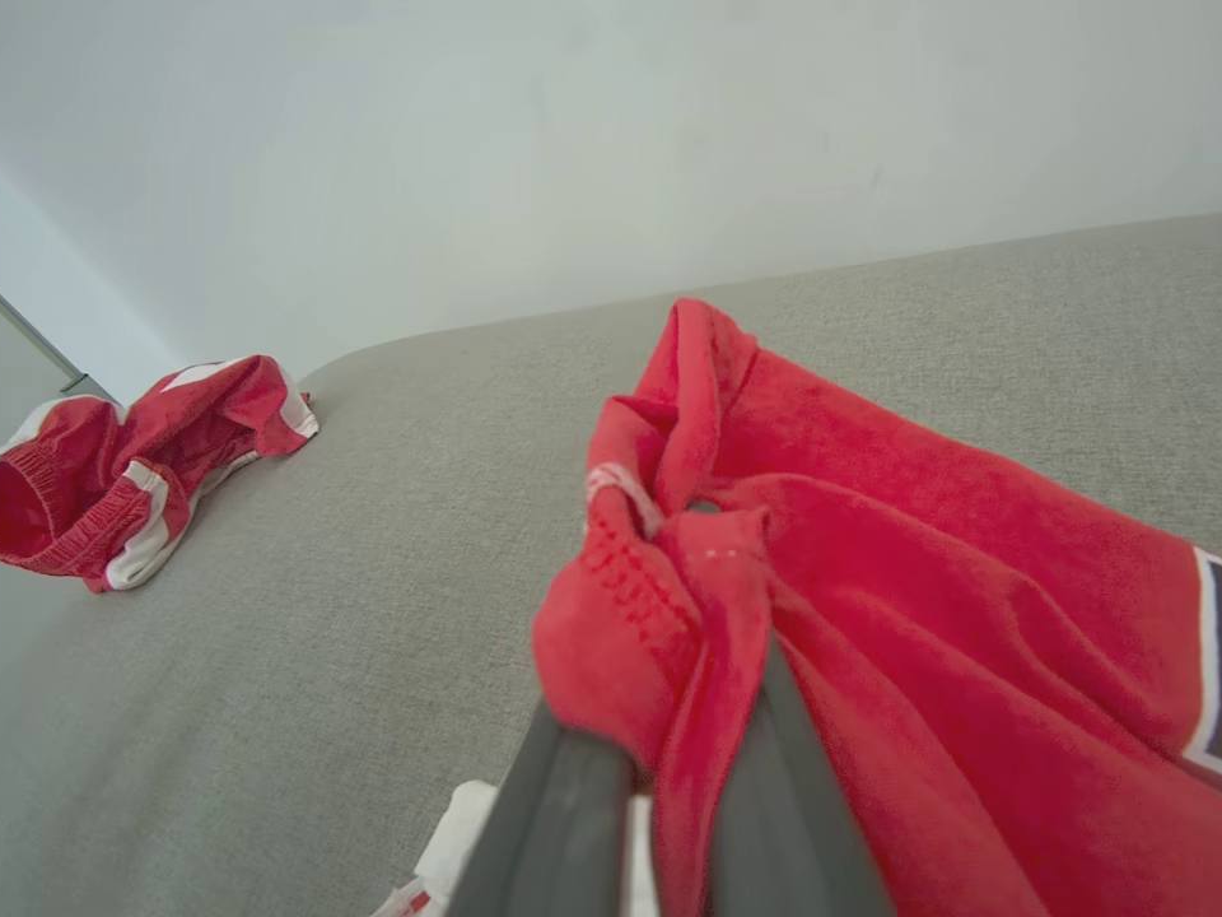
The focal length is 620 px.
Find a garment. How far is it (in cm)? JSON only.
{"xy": [97, 479], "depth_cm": 40.0}
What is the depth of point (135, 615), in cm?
36.8
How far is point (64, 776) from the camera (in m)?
0.298
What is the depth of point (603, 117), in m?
0.524
